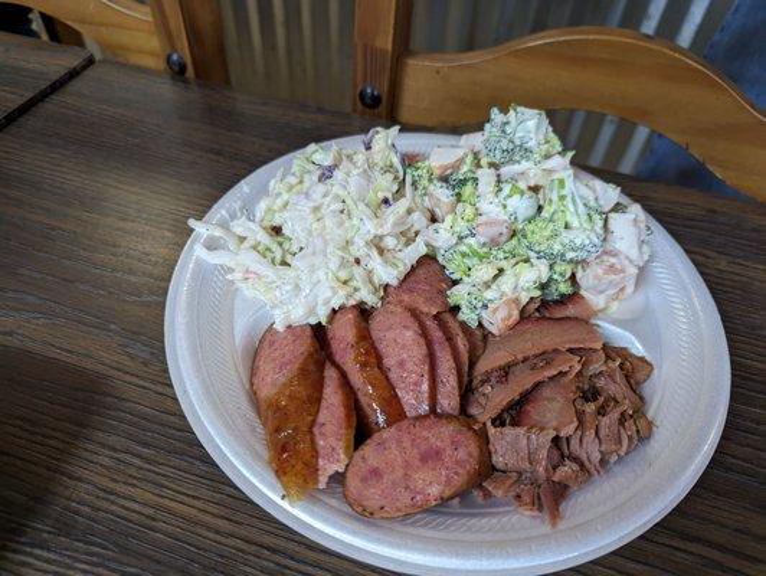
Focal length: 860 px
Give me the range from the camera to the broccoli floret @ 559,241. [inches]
Maybe 15.2 in.
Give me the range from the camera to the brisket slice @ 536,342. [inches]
Maybe 15.0 in.
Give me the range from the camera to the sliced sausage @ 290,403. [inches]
Maybe 13.7 in.
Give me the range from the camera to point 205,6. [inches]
Maybe 20.6 in.
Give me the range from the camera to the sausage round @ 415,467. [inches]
Maybe 13.2 in.
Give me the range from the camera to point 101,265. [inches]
Maybe 16.6 in.
